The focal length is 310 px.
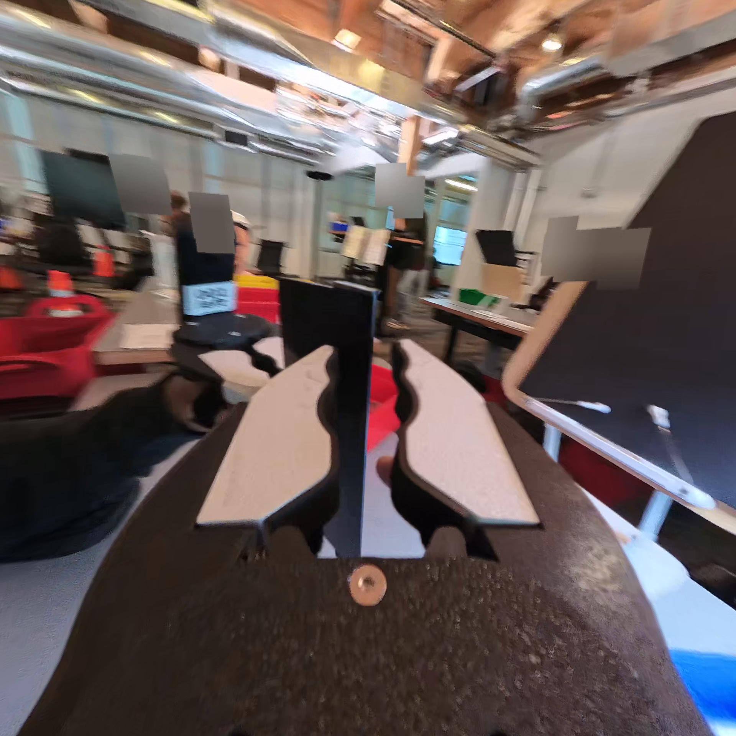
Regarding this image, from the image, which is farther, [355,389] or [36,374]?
[36,374]

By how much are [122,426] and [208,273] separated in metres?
0.188

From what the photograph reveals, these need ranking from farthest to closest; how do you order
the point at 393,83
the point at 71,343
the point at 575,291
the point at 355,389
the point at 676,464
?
the point at 393,83
the point at 71,343
the point at 575,291
the point at 676,464
the point at 355,389

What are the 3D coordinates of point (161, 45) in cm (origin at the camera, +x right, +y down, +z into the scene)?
(-269.0, -419.1, 401.7)

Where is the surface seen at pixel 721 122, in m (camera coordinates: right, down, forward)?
(0.463, -0.322, 0.405)

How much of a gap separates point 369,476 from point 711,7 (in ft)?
11.671

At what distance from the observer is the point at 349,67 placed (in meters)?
3.173

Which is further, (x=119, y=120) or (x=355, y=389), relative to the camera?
(x=119, y=120)

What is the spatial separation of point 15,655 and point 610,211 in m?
5.432

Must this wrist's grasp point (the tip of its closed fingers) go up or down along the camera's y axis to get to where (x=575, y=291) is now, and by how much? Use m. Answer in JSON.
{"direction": "up", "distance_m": 0.111}

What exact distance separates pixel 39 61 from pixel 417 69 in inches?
177.75

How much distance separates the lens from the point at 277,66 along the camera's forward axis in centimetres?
304.3

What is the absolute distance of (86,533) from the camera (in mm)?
342

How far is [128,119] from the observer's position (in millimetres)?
4951

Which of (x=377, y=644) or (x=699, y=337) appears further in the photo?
(x=699, y=337)

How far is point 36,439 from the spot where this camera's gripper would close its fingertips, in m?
0.379

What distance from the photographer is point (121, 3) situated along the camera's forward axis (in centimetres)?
237.7

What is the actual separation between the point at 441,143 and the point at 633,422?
4915mm

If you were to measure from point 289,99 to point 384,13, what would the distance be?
2013 mm

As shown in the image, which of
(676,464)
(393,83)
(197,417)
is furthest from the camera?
(393,83)

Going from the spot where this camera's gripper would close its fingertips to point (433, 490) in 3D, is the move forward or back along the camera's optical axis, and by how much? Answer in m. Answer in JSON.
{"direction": "back", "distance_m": 0.076}

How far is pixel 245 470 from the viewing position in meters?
0.073

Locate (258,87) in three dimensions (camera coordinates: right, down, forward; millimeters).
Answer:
(-1647, -4241, 4664)

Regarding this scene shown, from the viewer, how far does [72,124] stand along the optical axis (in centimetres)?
459.2

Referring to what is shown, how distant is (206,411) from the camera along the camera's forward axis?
0.858 ft

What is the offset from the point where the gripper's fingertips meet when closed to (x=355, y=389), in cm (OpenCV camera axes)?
(-0.5, 1.9, 0.2)

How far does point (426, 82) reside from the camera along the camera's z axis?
3.943 metres
